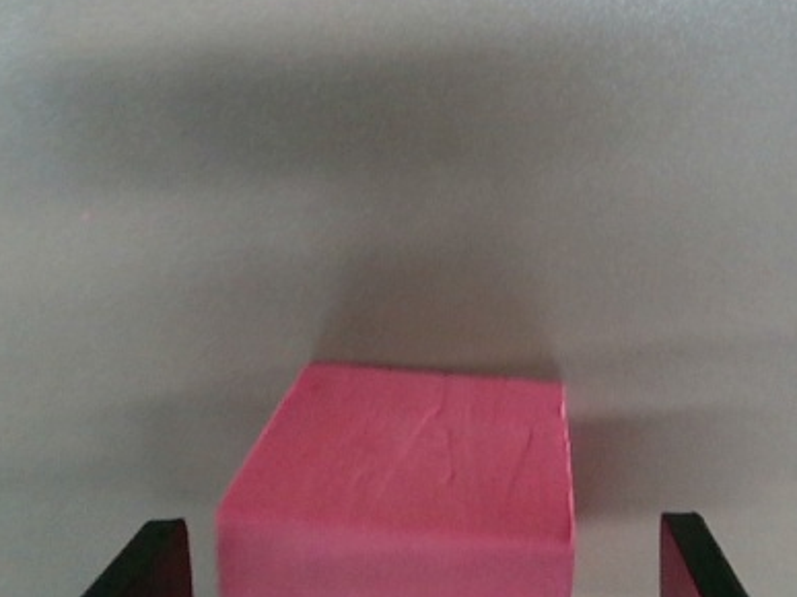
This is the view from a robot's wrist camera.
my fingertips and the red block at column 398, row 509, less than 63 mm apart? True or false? true
